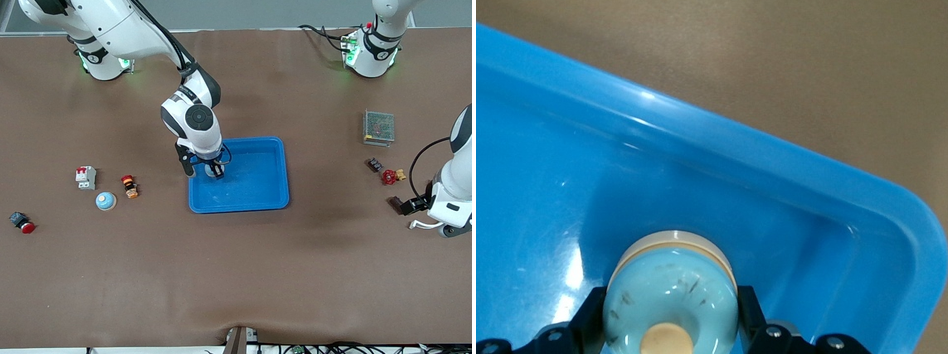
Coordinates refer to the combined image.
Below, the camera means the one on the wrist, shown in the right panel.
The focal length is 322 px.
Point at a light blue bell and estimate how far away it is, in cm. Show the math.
Location: (671, 310)
Edges: (604, 305), (737, 305)
Span in pixels = 737 − 604 = 133 px
Real span ≈ 5.2 cm
Distance = focal length × real span ÷ span in pixels = 322 × 5.2 ÷ 133 = 12.6 cm
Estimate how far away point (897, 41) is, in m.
0.148
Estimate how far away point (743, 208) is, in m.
0.155
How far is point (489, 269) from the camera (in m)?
0.158
